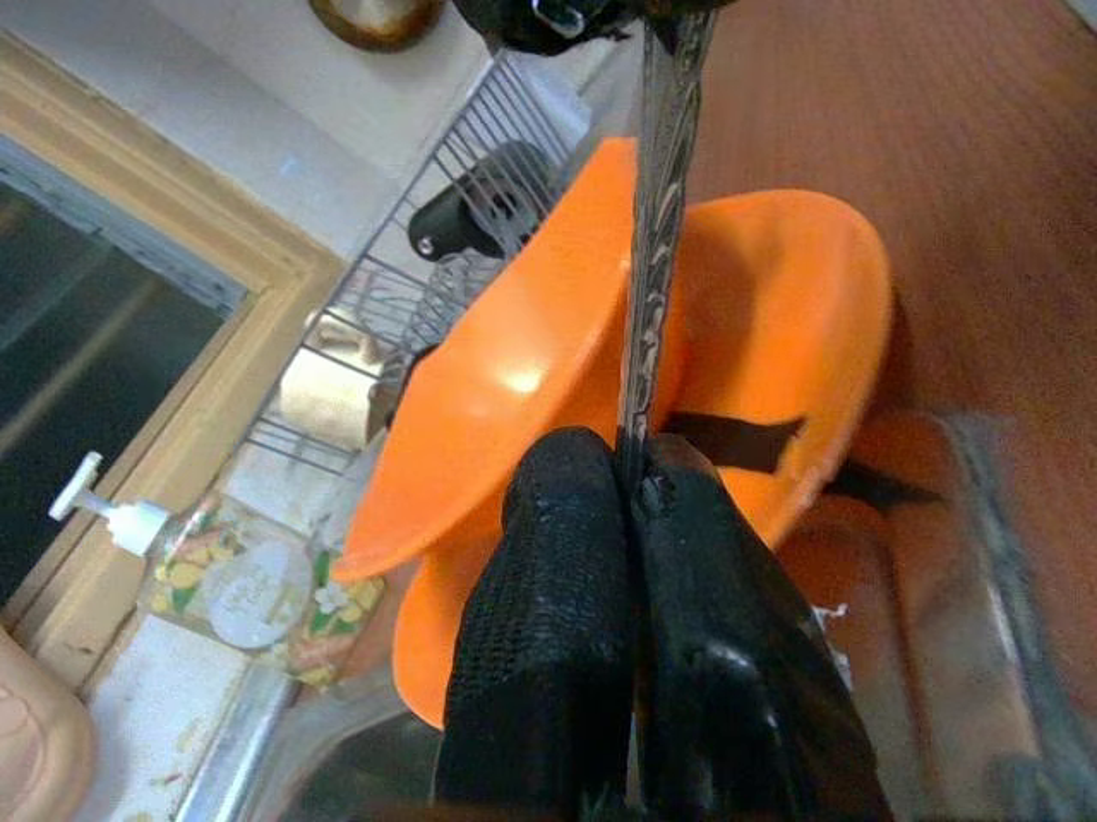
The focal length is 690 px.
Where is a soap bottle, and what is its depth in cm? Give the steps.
Pixel: (227, 569)
Edges: (66, 487), (304, 615)
Apparent size = √((304 - 66)² + (615 - 487)²) = 270 px
Physical size ≈ 14.7 cm
Depth = focal length × physical size / apparent size = 690 × 14.7 / 270 = 37.6 cm
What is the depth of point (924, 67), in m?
0.250
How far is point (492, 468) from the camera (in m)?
0.186
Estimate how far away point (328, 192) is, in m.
0.769
